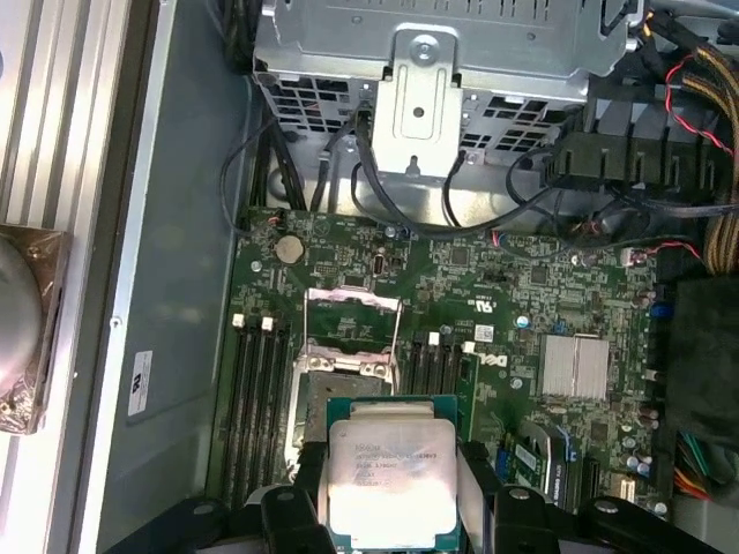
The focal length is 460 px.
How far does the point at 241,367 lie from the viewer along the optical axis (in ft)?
1.073

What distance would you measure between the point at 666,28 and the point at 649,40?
0.043 ft

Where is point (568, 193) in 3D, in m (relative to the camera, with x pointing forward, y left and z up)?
(0.336, -0.149, 0.065)

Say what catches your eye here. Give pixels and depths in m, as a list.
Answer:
- cpu cover (353, 297): 0.331 m

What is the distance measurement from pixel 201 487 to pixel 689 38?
0.403 m

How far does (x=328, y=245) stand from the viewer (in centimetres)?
33.4

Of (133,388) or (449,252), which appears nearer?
(133,388)

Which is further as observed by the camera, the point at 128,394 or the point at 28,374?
the point at 28,374

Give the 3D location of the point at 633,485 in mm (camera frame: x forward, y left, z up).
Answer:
(305, -179, -137)

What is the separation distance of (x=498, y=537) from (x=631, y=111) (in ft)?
0.821

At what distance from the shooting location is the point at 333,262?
33.3cm

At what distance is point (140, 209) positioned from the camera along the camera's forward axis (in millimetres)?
187

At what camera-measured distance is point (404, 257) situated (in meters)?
0.333

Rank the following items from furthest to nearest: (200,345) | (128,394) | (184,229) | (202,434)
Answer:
1. (202,434)
2. (200,345)
3. (184,229)
4. (128,394)

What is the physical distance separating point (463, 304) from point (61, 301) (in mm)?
312

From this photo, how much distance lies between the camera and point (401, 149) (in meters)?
0.254

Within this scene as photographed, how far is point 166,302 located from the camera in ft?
0.782

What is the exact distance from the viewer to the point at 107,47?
37.1 centimetres
